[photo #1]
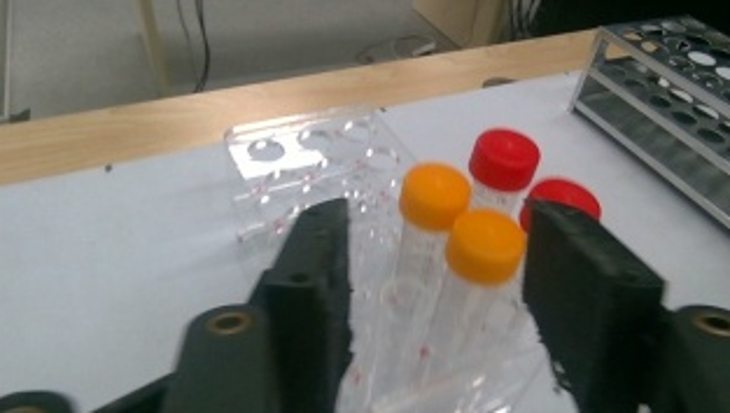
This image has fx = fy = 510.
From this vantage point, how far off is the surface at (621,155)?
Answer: Approximately 15 inches.
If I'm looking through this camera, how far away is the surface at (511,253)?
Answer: Approximately 5 inches.
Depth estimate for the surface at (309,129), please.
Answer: Approximately 10 inches.
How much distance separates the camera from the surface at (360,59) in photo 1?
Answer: Approximately 76 inches.
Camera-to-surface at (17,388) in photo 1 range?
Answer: Approximately 9 inches.
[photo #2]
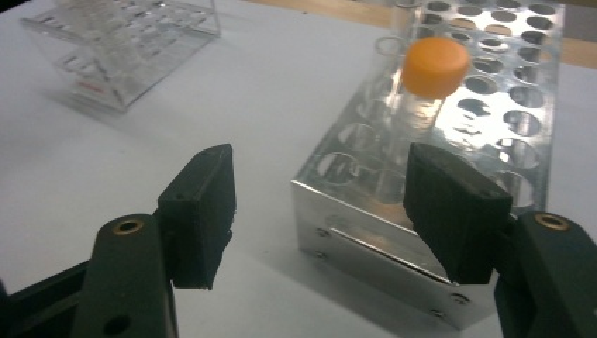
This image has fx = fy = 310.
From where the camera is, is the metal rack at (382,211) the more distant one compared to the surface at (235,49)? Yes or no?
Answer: No.
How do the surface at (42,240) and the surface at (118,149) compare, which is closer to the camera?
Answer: The surface at (42,240).
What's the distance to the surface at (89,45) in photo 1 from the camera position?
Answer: Approximately 73 inches.
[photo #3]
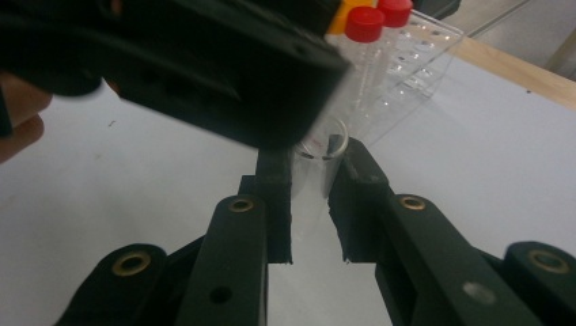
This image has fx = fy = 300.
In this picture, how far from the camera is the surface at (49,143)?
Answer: Approximately 10 inches.
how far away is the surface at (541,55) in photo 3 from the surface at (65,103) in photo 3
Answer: Approximately 86 inches.
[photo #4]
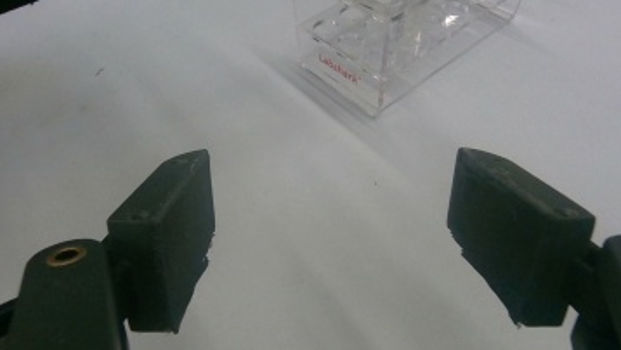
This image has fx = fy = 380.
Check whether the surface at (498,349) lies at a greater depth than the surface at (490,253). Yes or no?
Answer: Yes.
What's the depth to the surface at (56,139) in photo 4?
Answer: Approximately 10 inches.
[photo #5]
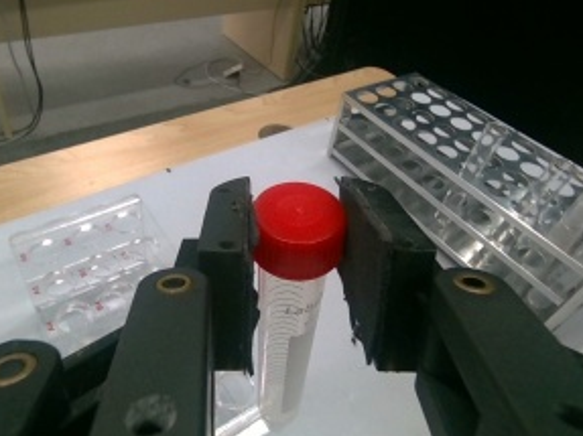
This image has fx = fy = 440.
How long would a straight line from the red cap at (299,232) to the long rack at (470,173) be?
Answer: Approximately 11 inches.
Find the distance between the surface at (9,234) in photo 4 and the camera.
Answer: Approximately 8 inches.
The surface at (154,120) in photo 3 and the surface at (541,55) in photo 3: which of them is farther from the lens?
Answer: The surface at (541,55) in photo 3.
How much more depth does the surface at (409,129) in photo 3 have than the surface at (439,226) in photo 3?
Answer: Approximately 9 inches.
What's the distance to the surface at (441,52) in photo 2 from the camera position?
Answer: Approximately 4 inches.
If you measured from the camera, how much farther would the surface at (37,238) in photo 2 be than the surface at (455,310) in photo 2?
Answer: Approximately 2 inches.
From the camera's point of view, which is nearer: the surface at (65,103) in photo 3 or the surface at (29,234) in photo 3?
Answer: The surface at (29,234) in photo 3.
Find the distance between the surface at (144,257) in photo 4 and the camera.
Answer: Approximately 3 inches.
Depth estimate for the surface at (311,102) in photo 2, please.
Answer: Approximately 11 inches.
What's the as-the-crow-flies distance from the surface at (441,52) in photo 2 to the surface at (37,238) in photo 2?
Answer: Approximately 10 inches.
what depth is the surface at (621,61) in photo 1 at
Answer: Approximately 15 inches.
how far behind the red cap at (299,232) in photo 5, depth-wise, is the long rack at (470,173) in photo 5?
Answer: Approximately 10 inches.
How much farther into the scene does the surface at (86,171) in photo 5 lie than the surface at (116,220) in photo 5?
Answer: Approximately 6 inches.
